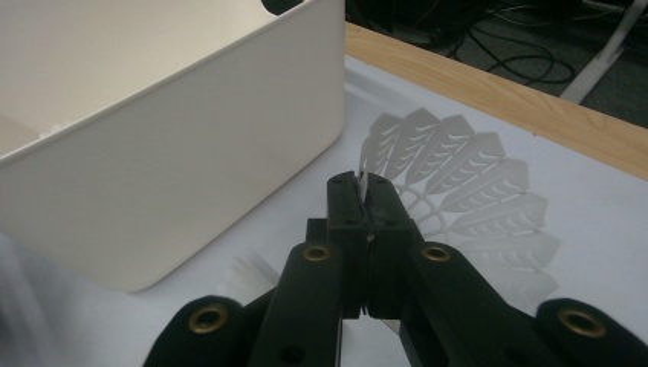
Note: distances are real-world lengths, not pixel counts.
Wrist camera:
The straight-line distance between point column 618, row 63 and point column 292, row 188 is 166cm.
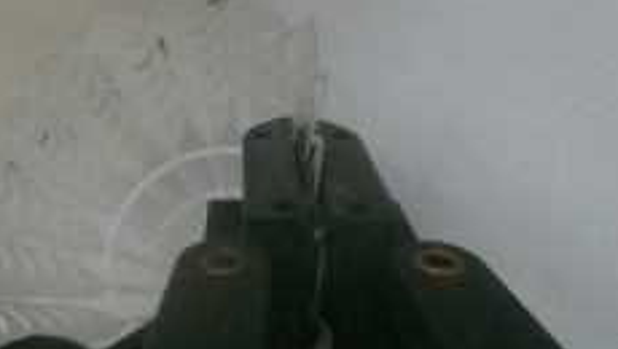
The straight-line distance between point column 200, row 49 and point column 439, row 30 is 10cm.
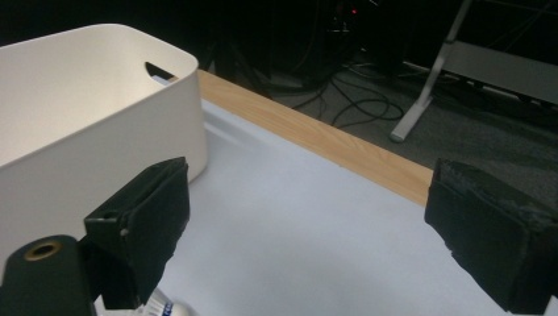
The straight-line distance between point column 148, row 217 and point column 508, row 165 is 166cm.
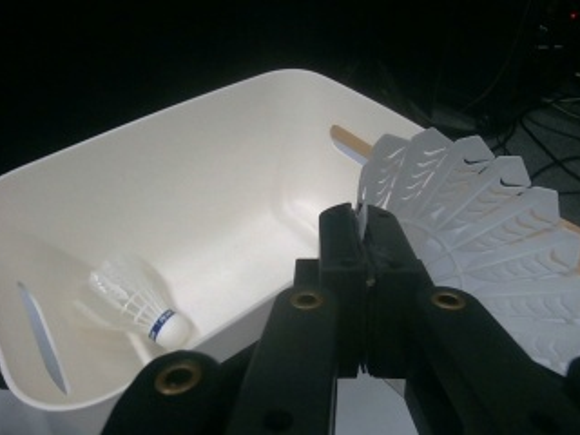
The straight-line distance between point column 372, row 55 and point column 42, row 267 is 139cm.
